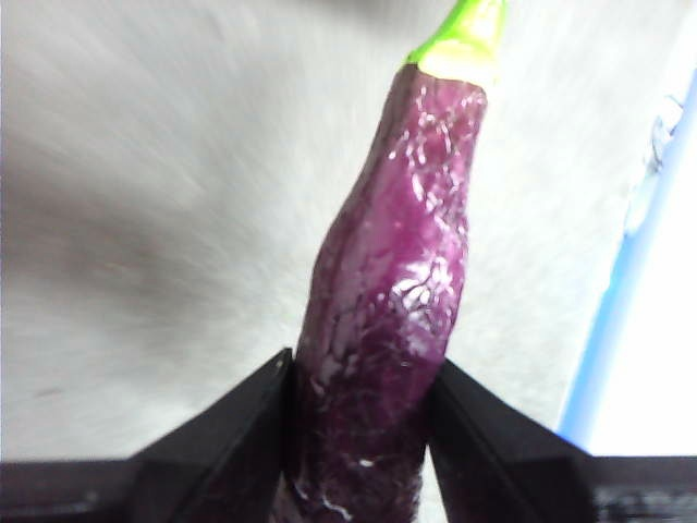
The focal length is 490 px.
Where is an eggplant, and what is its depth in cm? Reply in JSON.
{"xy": [396, 263], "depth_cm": 9.7}
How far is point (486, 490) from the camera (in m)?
0.08
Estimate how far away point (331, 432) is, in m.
0.10
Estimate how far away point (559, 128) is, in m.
0.29
